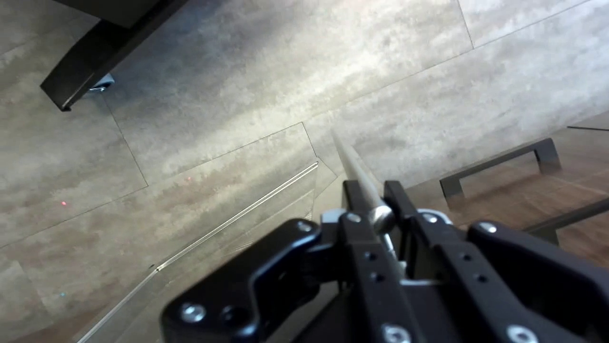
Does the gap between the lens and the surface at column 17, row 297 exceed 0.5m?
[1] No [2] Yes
[2]
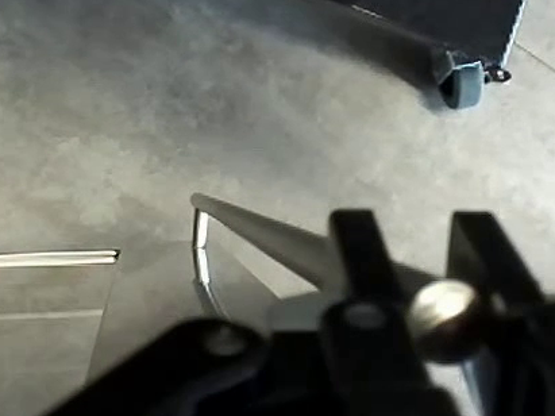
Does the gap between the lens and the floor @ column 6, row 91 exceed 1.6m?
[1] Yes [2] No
[2]
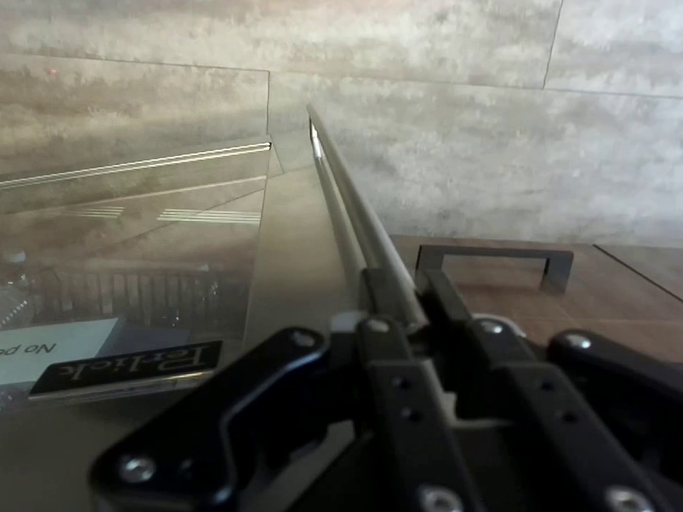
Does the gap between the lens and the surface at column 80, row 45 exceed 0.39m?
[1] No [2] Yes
[2]
